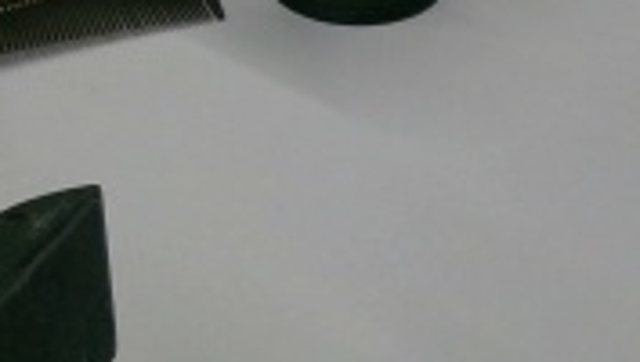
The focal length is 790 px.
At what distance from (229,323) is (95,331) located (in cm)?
14.0

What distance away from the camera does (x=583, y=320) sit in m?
0.226

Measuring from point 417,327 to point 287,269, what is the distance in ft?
0.145

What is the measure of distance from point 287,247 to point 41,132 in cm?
10.8

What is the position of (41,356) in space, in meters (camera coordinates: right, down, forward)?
(-0.026, 0.017, 0.076)

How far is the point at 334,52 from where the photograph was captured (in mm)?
327

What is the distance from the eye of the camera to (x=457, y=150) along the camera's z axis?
0.923 ft

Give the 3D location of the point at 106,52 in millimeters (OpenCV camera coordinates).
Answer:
(-87, -53, 328)

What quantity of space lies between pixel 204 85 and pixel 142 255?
0.088m

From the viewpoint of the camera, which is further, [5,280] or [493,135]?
[493,135]

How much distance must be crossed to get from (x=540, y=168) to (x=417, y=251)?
60mm

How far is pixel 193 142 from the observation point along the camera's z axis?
0.937 feet

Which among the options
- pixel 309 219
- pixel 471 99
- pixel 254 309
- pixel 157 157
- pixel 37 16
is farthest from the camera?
pixel 37 16

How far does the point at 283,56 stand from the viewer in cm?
32.6

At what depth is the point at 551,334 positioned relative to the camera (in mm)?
223

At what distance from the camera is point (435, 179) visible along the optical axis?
0.886 ft

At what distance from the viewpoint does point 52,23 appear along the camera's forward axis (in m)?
0.333

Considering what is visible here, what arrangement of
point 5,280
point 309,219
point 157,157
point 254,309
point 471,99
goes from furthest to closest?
point 471,99
point 157,157
point 309,219
point 254,309
point 5,280

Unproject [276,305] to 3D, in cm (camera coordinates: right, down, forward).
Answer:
(-1.2, 3.7, 23.2)

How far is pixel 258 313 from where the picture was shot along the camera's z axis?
0.757 ft

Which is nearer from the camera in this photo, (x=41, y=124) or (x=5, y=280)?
(x=5, y=280)

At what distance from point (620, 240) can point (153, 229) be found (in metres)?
0.150

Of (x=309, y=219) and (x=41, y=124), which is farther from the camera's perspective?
(x=41, y=124)
